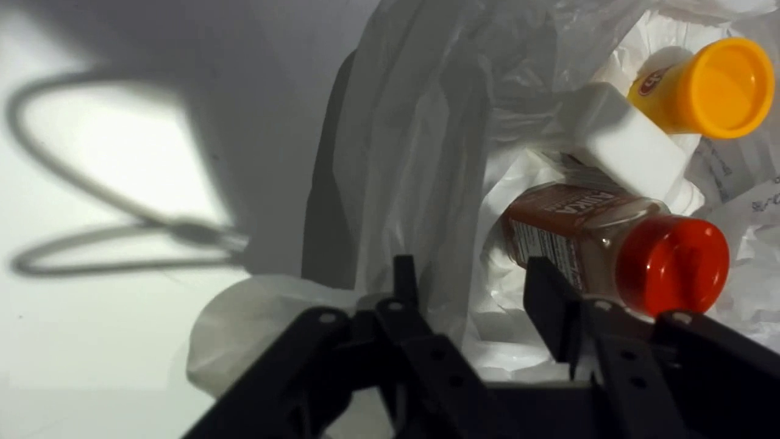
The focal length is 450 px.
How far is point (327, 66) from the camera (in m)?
0.227
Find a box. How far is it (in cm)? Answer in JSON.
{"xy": [634, 143], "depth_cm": 22.2}
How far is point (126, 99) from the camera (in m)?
0.204
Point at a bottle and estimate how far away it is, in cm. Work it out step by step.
Position in the image: (563, 232)
Edge pixels: (508, 207), (723, 286)
Apparent span = √((723 - 508)² + (286 - 207)²) = 229 px
Physical span ≈ 11.0 cm
Distance from the camera = focal length · physical span / apparent span = 450 · 11.0 / 229 = 21.6 cm
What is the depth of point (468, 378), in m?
0.090
